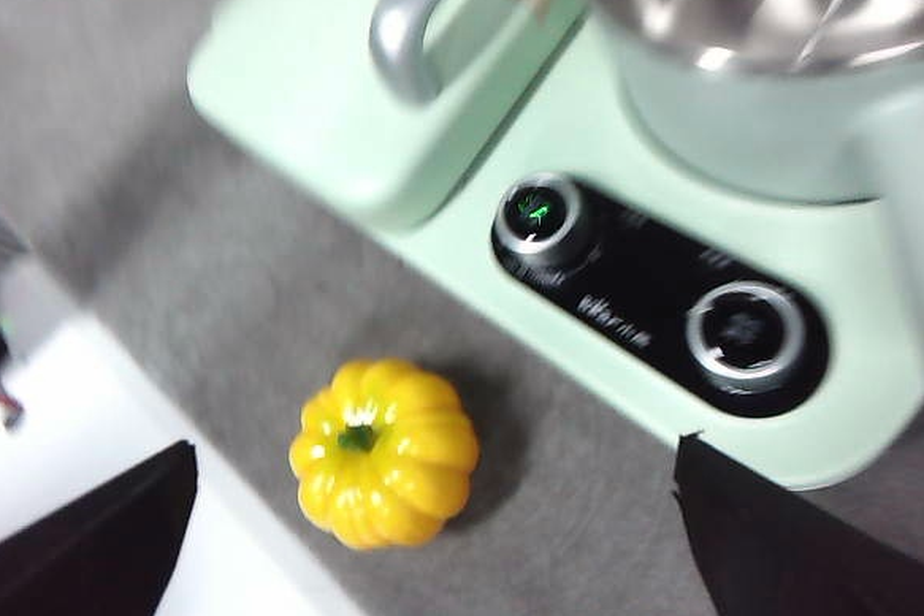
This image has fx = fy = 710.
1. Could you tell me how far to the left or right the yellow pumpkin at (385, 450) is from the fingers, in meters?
0.02 meters left.
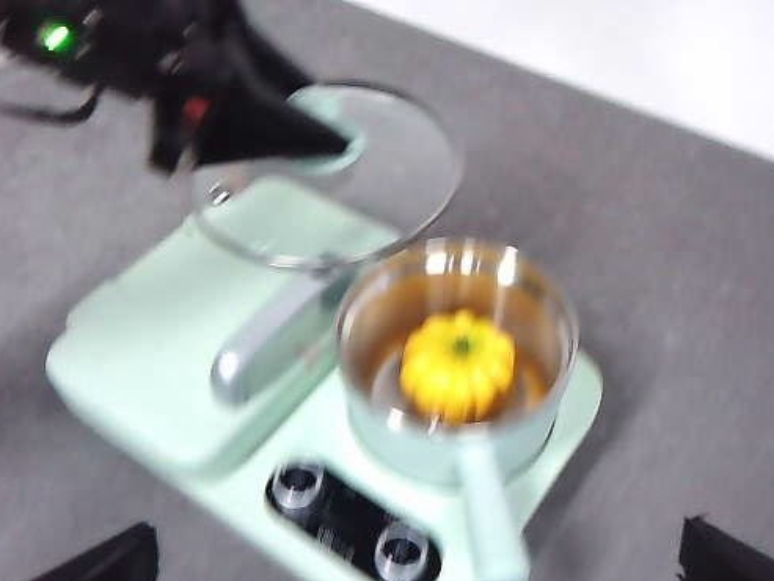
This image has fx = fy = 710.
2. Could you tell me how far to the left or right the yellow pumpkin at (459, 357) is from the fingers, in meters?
0.03 meters right.
